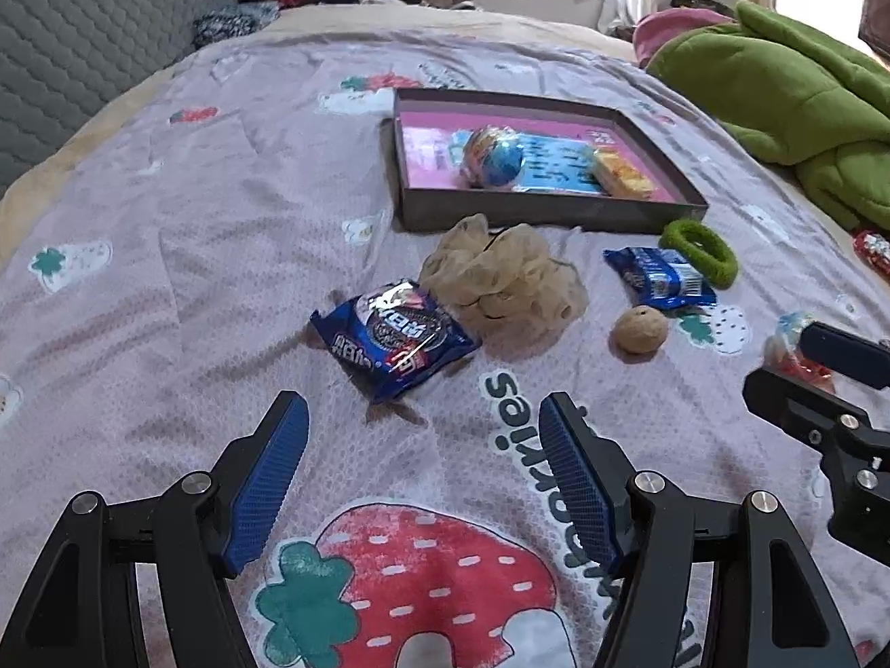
- From where the camera stands, is the beige scrunchie at column 507, row 275 or the blue-and-white toy egg at column 492, row 149 closer?
A. the blue-and-white toy egg B. the beige scrunchie
- B
- how wide is the blue biscuit pack at column 391, row 333, more than 3 centimeters?
A. No B. Yes
- B
- i need the depth for the blue biscuit pack at column 391, row 333
A. 20.8 centimeters B. 13.2 centimeters C. 32.6 centimeters
- A
